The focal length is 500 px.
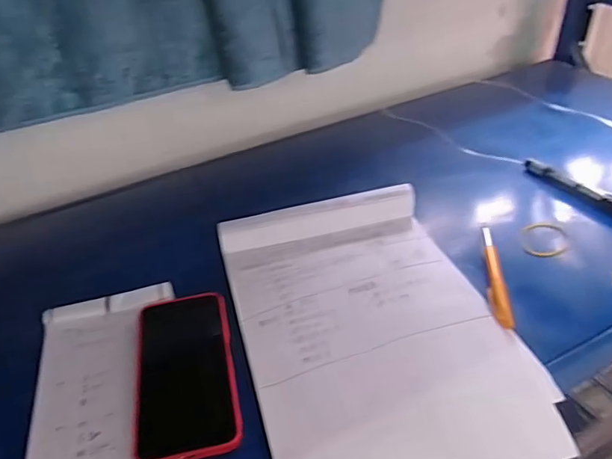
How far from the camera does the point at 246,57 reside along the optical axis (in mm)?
649

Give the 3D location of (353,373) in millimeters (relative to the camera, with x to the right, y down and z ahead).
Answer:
(38, 117, 396)

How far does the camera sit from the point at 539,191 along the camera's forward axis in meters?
0.628

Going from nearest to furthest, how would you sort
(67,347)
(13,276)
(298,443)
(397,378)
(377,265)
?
(298,443) → (397,378) → (67,347) → (377,265) → (13,276)

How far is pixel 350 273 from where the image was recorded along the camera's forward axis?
1.610 feet

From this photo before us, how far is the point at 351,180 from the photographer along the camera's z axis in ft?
2.382

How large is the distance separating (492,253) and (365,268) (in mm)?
132

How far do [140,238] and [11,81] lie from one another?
0.769 feet

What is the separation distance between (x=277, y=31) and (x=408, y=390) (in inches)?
18.95

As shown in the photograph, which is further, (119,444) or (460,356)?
(460,356)

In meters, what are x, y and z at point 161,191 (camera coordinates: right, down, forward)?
(-0.202, -0.052, 0.700)

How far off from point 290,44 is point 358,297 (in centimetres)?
37.4

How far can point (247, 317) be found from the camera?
1.486 feet

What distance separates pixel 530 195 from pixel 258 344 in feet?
1.352

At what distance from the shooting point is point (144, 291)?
48.0 cm

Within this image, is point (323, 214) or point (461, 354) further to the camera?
point (323, 214)

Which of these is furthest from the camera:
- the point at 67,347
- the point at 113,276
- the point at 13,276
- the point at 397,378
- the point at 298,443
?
the point at 113,276

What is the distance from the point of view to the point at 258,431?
1.175 feet

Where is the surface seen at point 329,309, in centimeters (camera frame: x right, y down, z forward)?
(2.1, 7.5, 45.5)

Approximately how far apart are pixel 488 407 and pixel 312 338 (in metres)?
0.150

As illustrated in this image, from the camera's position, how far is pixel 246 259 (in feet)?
1.688

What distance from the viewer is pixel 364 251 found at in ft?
1.687

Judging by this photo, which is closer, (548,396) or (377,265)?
(548,396)
